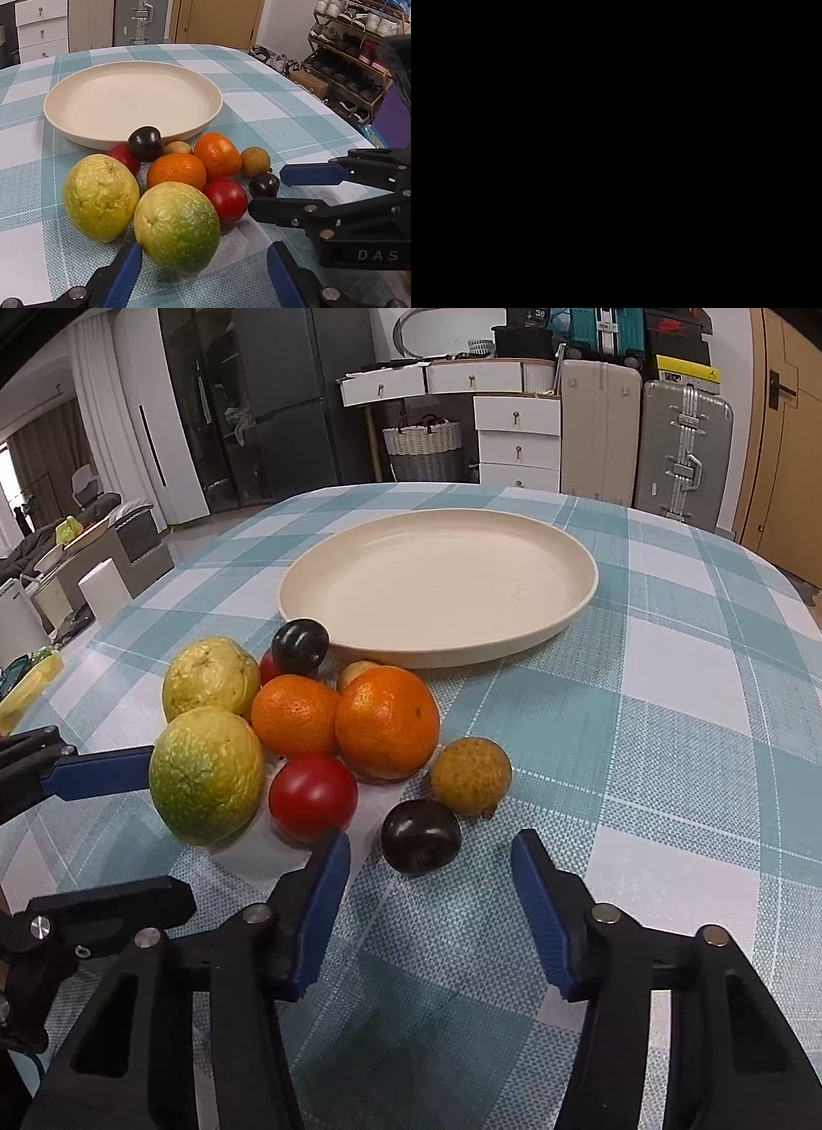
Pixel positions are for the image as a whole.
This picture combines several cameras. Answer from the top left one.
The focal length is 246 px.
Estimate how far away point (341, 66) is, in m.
1.673
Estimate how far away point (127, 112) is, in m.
0.303
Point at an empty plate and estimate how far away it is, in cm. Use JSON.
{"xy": [133, 103], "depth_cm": 32.1}
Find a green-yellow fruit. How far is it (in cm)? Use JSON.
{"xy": [177, 228], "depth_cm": 13.5}
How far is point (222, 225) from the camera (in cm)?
20.6
